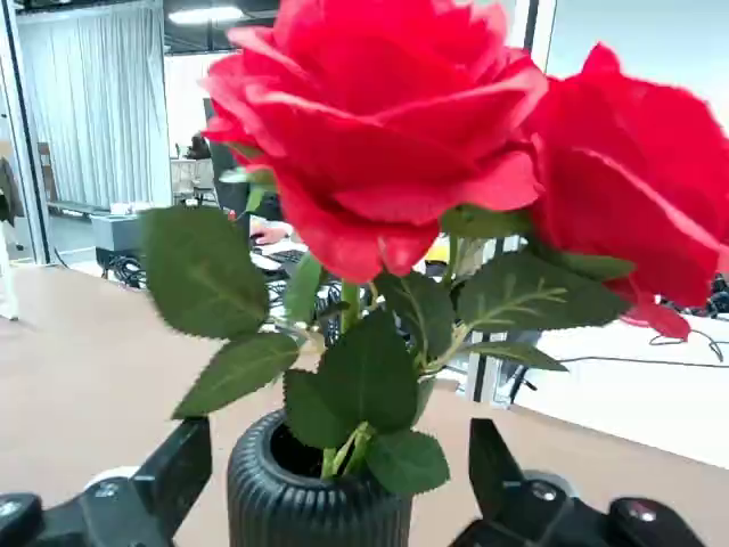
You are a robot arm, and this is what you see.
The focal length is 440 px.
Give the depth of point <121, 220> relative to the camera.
46.7 in
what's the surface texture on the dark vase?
vertical ribs
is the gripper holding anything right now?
nothing, the jaws are open
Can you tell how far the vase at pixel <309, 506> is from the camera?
7.0 in
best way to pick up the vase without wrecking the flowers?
Grip it gently around the body below the leaves and keep it upright.
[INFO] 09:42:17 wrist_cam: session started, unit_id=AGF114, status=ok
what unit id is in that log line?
The unit id is AGF114.
